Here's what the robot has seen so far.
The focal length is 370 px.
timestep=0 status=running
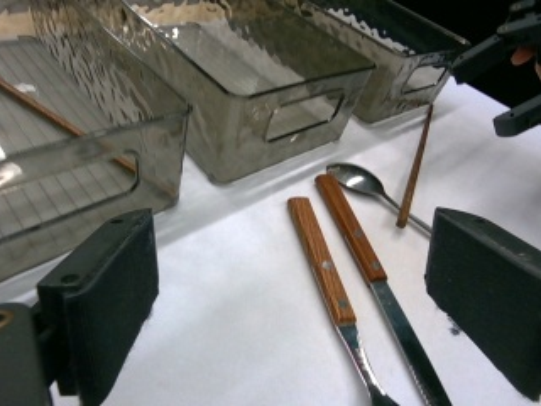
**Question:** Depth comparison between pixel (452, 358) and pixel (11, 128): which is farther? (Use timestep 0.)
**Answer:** pixel (11, 128)

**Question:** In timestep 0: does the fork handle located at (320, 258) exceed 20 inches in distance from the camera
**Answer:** no

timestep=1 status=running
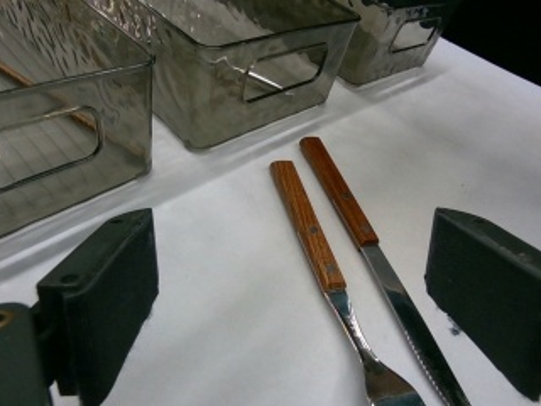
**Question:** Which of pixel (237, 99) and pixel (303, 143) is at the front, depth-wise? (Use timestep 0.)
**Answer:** pixel (237, 99)

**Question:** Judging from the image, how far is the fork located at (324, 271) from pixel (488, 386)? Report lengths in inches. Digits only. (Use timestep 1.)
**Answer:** 3.9

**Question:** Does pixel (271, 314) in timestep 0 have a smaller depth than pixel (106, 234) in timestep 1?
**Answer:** no

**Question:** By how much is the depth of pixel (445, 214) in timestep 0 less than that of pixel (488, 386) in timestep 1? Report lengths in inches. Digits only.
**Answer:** 3.7

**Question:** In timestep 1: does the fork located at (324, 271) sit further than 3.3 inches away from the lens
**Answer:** yes

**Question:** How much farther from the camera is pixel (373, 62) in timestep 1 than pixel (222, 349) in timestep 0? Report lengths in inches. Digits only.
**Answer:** 6.2

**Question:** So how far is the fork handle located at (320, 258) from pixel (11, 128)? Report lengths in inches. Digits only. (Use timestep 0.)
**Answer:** 9.4

